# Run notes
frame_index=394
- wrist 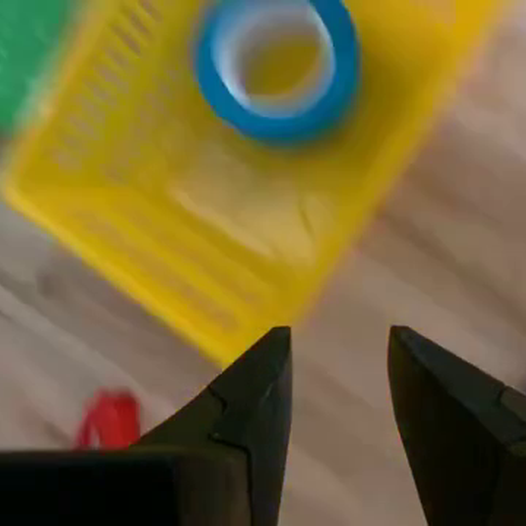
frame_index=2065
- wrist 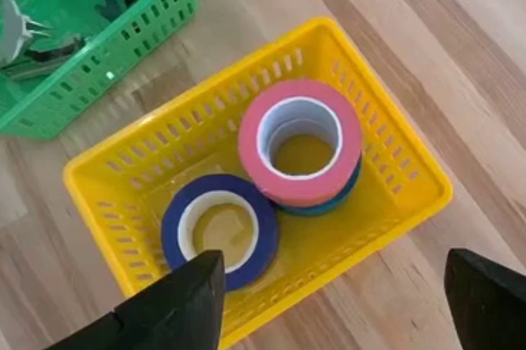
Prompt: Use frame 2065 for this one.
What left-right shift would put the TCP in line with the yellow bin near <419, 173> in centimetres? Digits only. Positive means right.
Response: 4.9

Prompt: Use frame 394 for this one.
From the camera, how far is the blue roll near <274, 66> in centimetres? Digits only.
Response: 18.9

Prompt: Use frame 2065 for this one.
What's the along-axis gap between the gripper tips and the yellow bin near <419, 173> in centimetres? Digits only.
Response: 11.9

